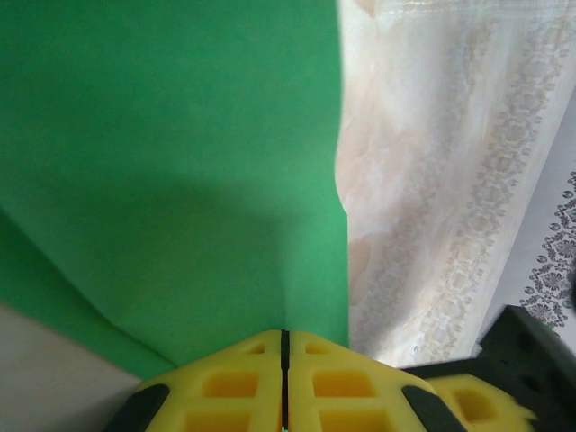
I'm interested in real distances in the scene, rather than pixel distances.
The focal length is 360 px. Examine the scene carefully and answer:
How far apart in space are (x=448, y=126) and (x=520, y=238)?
61.1 cm

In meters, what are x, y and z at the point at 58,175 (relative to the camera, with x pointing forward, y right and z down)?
(0.043, -0.028, -0.005)

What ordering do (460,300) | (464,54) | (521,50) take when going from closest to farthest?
(464,54) → (521,50) → (460,300)

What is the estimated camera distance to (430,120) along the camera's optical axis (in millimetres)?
131

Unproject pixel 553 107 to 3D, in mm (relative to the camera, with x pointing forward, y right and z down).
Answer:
(417, 324, -133)

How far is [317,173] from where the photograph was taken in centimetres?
8.4

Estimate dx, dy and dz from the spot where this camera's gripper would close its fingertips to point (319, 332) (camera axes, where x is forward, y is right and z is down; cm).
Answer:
(1.8, 1.1, 0.2)

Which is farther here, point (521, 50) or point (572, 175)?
point (572, 175)

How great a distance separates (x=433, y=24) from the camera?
0.359 ft

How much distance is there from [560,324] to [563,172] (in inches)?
10.29

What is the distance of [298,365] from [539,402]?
8.8cm

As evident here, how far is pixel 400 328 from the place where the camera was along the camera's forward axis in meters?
0.190

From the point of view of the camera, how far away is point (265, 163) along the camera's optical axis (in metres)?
0.070

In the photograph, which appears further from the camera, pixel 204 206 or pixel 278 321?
pixel 278 321

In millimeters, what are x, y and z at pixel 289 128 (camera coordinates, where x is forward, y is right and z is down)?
(72, 1, -19)

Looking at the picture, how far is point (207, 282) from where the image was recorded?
68 mm

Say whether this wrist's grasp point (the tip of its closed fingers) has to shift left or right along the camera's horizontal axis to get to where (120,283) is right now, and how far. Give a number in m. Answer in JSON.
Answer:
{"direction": "left", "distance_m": 0.026}

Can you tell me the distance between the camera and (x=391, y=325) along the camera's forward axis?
17.6 cm

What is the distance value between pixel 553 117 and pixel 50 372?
0.563m

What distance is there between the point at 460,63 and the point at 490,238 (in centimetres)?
25.9

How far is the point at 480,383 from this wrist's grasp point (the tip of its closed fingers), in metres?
0.067

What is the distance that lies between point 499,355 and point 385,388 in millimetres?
103

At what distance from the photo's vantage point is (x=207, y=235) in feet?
0.211

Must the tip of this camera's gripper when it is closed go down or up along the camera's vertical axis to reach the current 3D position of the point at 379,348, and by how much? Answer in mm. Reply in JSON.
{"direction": "down", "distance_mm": 29}

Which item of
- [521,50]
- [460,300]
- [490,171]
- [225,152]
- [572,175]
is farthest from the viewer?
[572,175]

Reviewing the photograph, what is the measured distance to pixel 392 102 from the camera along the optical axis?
0.343 feet

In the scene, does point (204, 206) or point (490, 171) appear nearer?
point (204, 206)
